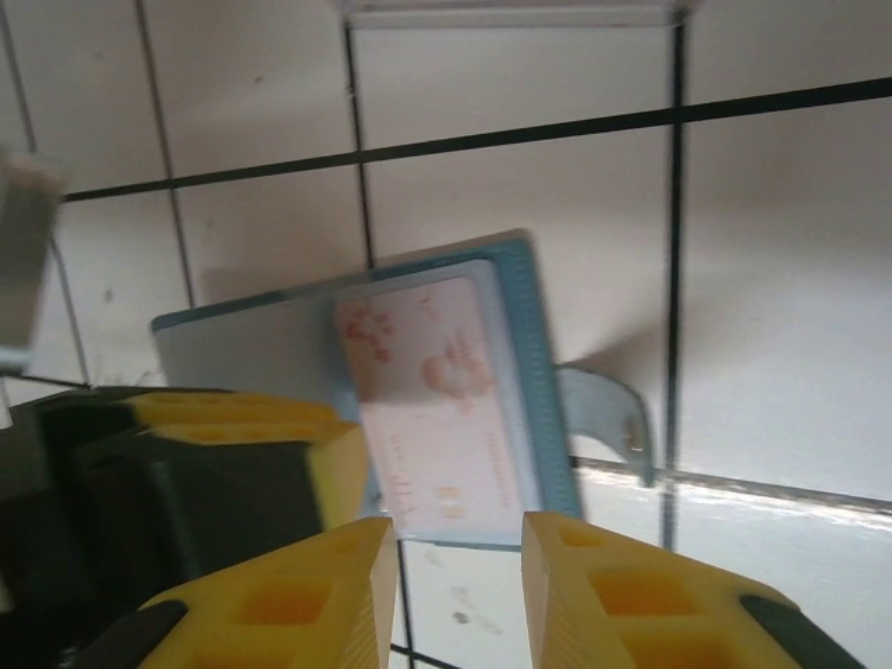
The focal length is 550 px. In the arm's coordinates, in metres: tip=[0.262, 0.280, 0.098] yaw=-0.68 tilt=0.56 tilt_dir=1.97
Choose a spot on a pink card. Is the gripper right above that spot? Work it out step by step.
Pink card: pixel (416, 342)
Spot straight below the gripper: (593, 398)
Offset right in the picture ~ -0.059 m
Offset up in the picture ~ 0.014 m
Picture right, in the arm's axes = (cos(yaw), sin(yaw)) = (cos(-0.68), sin(-0.68)) = (0.778, -0.629)
Picture up, in the arm's axes = (-sin(yaw), cos(yaw)) = (0.629, 0.778)
Move = offset right * picture right + offset up * picture up = -0.059 * (0.778, -0.629) + 0.014 * (0.629, 0.778) = (-0.037, 0.048) m
Goal = tip + move = (0.262, 0.280) + (-0.037, 0.048) = (0.225, 0.328) m
Length of the move = sqrt((-0.037)**2 + 0.048**2) = 0.061 m
Lined up (within 0.02 m)? 0.061 >= 0.02, so no
